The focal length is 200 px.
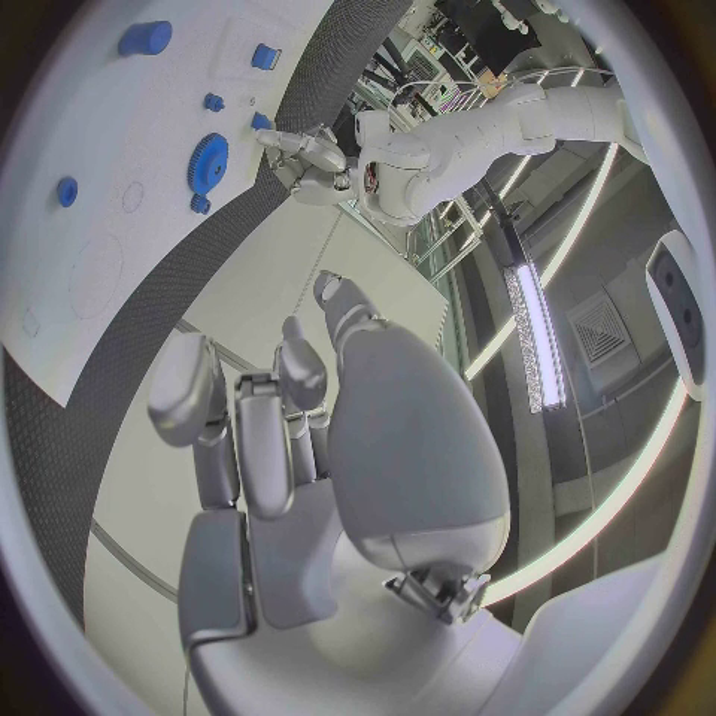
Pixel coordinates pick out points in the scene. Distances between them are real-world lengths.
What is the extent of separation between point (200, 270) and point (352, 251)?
42.89 inches

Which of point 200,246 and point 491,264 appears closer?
point 200,246

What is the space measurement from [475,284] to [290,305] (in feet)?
9.00

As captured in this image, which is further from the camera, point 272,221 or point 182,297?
point 272,221

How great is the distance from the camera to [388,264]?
1283mm

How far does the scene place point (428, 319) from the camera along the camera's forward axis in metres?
1.38

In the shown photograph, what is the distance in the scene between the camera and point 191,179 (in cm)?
15.0

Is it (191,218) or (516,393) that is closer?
(191,218)

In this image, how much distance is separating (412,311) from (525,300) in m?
0.89

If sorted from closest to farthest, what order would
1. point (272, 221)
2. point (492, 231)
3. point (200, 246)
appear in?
point (200, 246) → point (272, 221) → point (492, 231)

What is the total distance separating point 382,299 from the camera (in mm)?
1324

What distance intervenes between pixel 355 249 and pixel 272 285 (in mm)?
564

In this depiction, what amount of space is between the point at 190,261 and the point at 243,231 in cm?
19.1

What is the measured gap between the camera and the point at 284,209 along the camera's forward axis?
3.716 feet

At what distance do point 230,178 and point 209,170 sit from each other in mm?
95

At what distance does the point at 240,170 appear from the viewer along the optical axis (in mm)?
244

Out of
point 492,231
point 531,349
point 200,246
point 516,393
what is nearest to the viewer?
point 200,246

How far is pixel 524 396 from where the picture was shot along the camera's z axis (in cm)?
183.8

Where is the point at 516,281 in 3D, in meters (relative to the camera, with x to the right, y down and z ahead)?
(0.532, -0.200, 0.504)

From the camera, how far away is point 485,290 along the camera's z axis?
2.50m

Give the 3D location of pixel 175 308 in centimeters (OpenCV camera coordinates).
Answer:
(-31.1, -7.3, 27.6)

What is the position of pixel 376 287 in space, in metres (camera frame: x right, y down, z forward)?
(0.170, -0.381, 1.307)

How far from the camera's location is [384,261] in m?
1.28
